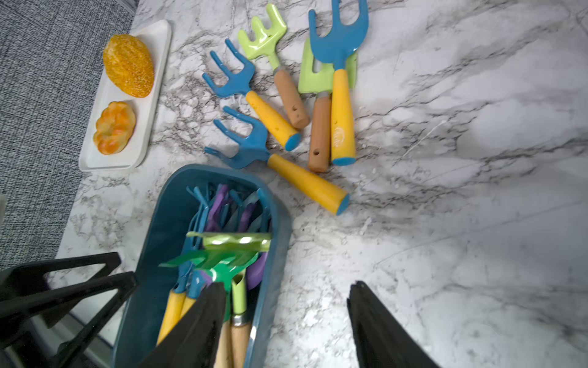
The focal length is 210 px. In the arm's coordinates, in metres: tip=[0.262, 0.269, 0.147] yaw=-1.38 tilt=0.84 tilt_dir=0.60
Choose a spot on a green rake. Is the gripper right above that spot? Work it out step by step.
Green rake: pixel (223, 259)
Where the gripper would land: (340, 267)
Gap right in the picture ≈ -0.093 m
Gap up in the picture ≈ 0.009 m
Picture right, in the arm's axes = (cos(yaw), sin(yaw)) = (cos(-1.38), sin(-1.38)) = (0.190, -0.982)
Picture up, in the arm's axes = (-sin(yaw), cos(yaw)) = (0.982, 0.190)
Move = gap right × picture right + gap up × picture up = -0.093 × (0.190, -0.982) + 0.009 × (0.982, 0.190) = (-0.009, 0.093) m
Target = tip + move = (0.262, 0.269) + (-0.009, 0.093) = (0.253, 0.362) m
Length of the move = √((-0.009)² + 0.093²) = 0.093 m
Lined up (within 0.02 m)? 0.093 ≥ 0.02, so no
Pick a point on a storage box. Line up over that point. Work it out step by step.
Storage box: pixel (153, 229)
Where the gripper would land: (340, 267)
Gap right in the picture ≈ -0.197 m
Gap up in the picture ≈ 0.036 m
Picture right, in the arm's axes = (cos(yaw), sin(yaw)) = (cos(-1.38), sin(-1.38)) = (0.190, -0.982)
Picture up, in the arm's axes = (-sin(yaw), cos(yaw)) = (0.982, 0.190)
Move = gap right × picture right + gap up × picture up = -0.197 × (0.190, -0.982) + 0.036 × (0.982, 0.190) = (-0.002, 0.200) m
Target = tip + move = (0.262, 0.269) + (-0.002, 0.200) = (0.260, 0.469) m
Length of the move = √((-0.002)² + 0.200²) = 0.200 m
Lined up before the move (within 0.02 m)? 0.200 ≥ 0.02, so no
